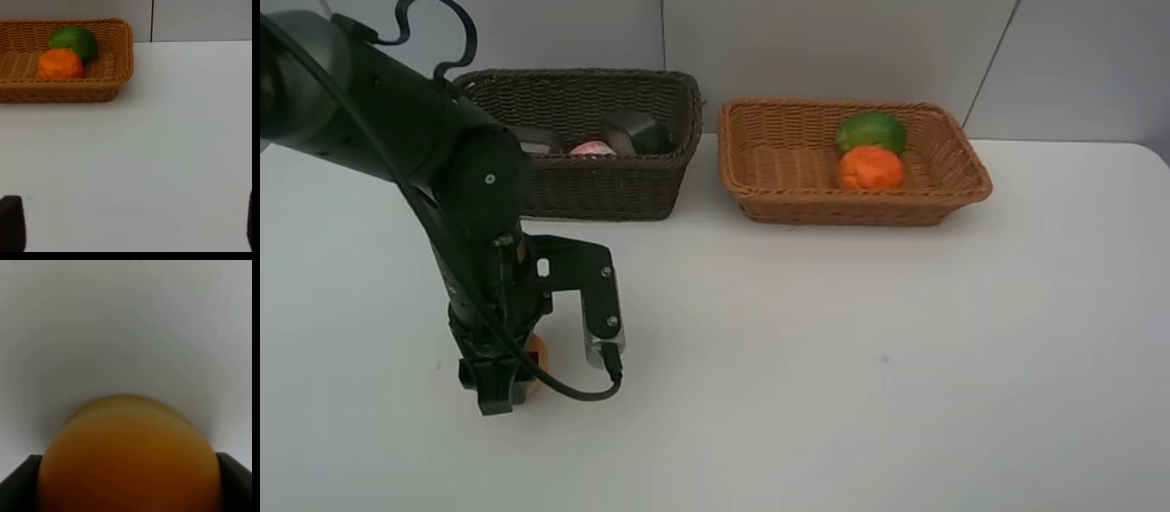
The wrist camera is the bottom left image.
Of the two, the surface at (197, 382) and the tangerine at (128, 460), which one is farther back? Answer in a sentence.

Depth comparison of the surface at (197, 382) and the tangerine at (128, 460): the farther is the surface at (197, 382).

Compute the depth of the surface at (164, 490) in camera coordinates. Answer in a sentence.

The distance from the camera to the surface at (164, 490) is 8.3 cm.

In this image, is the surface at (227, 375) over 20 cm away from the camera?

Nope.

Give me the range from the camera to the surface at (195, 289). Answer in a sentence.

The distance from the camera to the surface at (195, 289) is 10.6 cm.

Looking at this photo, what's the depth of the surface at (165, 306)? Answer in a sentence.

Measured from the camera, the surface at (165, 306) is 10.8 cm away.

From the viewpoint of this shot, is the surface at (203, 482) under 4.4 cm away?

Nope.

